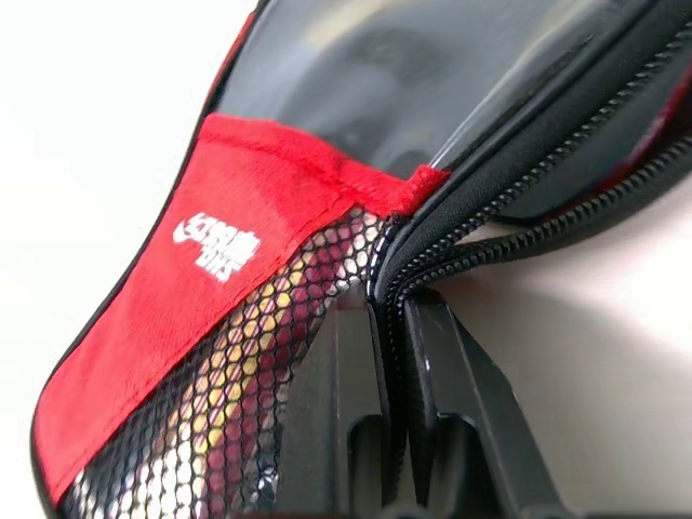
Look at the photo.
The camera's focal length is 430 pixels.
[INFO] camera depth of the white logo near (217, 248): 0.12 metres
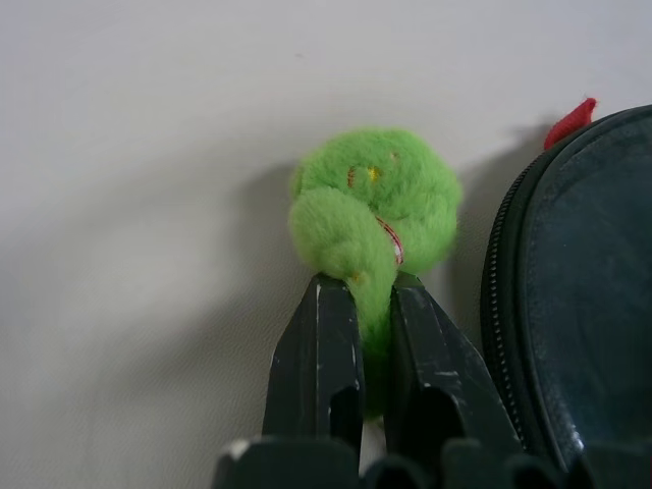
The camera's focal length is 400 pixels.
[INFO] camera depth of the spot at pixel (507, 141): 0.14 metres
